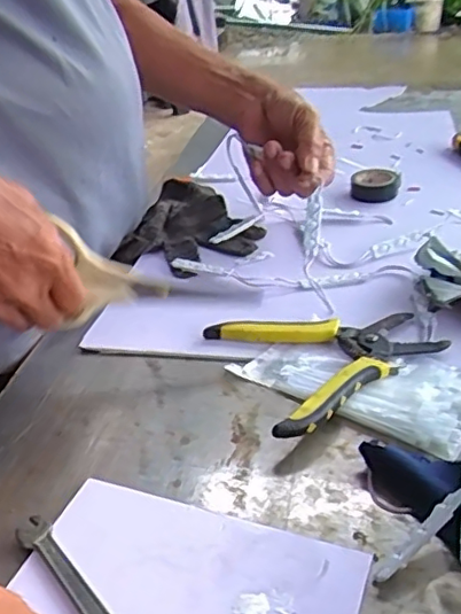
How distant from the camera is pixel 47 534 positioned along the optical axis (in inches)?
14.02

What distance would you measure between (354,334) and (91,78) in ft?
0.921

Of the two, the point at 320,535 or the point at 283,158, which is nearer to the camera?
the point at 320,535

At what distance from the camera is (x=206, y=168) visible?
2.651ft

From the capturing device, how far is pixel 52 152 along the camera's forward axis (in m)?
0.509

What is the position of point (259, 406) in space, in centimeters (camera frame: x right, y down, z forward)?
(2.0, 6.7, 45.0)

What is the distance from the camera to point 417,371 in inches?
18.21

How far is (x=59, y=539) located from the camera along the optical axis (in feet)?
1.158

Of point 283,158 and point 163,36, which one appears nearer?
point 283,158

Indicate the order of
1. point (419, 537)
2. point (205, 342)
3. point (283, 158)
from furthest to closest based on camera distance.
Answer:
1. point (283, 158)
2. point (205, 342)
3. point (419, 537)

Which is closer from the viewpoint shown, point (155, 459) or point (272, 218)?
point (155, 459)

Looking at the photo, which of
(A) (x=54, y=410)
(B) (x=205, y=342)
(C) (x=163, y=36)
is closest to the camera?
(A) (x=54, y=410)

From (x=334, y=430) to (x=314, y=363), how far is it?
0.069 m

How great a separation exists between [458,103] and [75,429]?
835 mm

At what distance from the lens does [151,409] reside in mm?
454

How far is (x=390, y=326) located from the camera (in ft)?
1.685

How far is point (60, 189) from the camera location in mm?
525

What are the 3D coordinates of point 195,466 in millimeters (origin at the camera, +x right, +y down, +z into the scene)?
(-21, 97, 404)

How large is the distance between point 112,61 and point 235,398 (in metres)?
0.296

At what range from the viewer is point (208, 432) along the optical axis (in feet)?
1.409

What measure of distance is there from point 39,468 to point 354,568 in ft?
0.652

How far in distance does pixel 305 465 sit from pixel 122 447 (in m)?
0.117

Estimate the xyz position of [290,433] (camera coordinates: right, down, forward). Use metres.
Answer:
(0.036, 0.076, 0.404)
